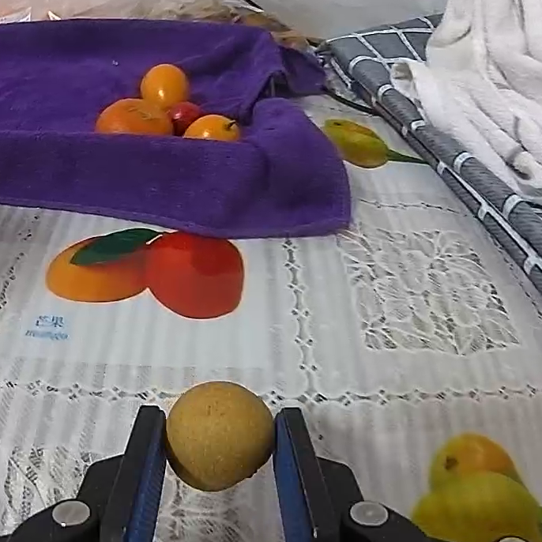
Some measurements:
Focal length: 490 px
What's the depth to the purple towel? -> Maybe 12 in.
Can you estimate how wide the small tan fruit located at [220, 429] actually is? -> Maybe 1 in.
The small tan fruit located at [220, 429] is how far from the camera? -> The camera is 4 in from the small tan fruit located at [220, 429].
